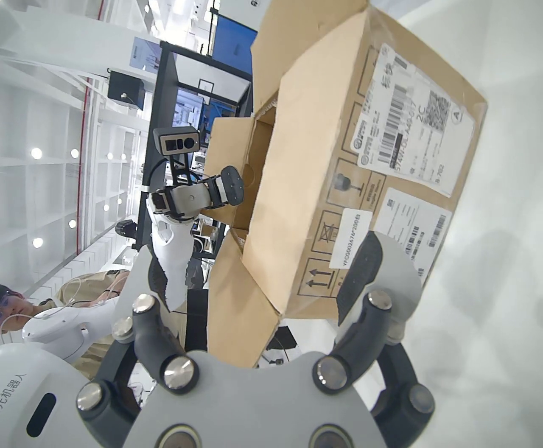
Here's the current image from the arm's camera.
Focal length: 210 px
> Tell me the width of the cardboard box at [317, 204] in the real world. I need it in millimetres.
Approximately 203 millimetres.
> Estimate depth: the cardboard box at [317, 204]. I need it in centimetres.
Maybe 15.6 centimetres.
